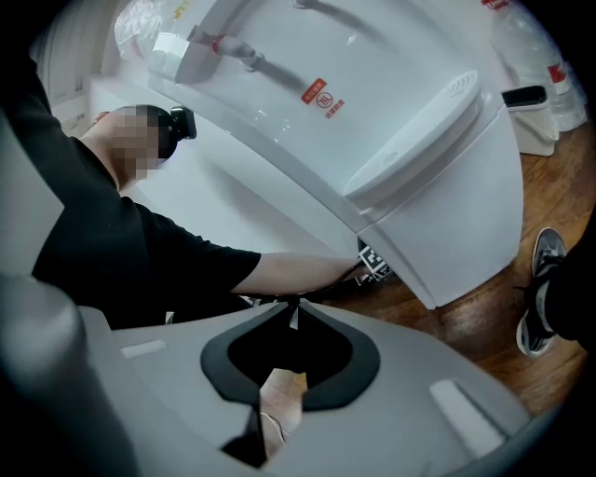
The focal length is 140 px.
Operator: What is the distance between the camera and the surface at [319, 192], in cm?
Robot: 16.4 cm
Operator: distance from camera to the surface at [341, 153], in cm?
Robot: 15.0 cm
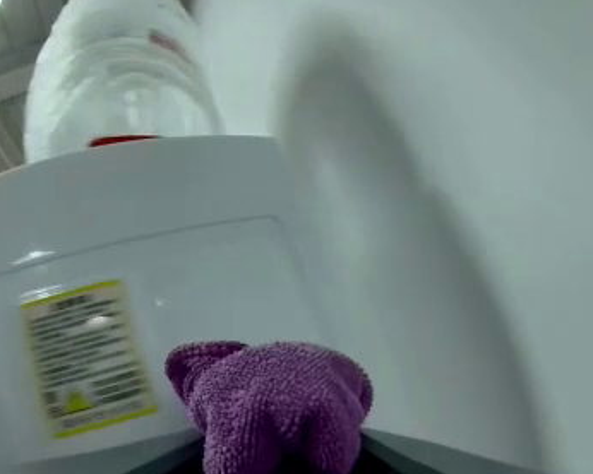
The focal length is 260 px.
Operator: What is the distance between the camera and the surface at [98, 284], in cm?
Robot: 12.1 cm
Operator: distance from camera to the surface at [84, 226], in cm?
Robot: 13.4 cm
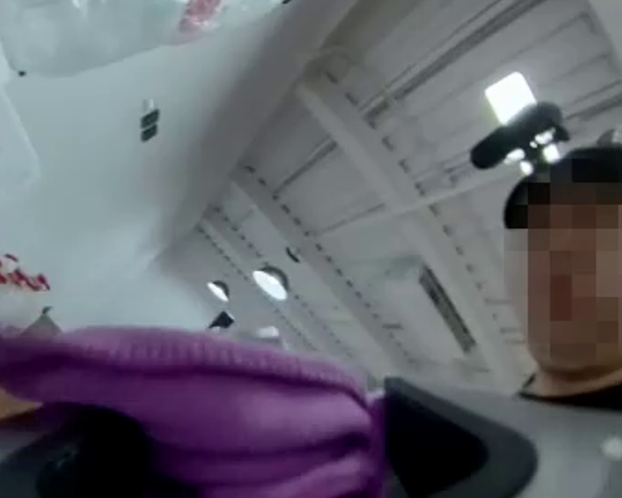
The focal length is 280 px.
Operator: What is the distance between the camera and the surface at [91, 224], in cm?
Robot: 130.4 cm
Operator: distance from camera to the surface at [120, 161], in cm?
Robot: 108.8 cm
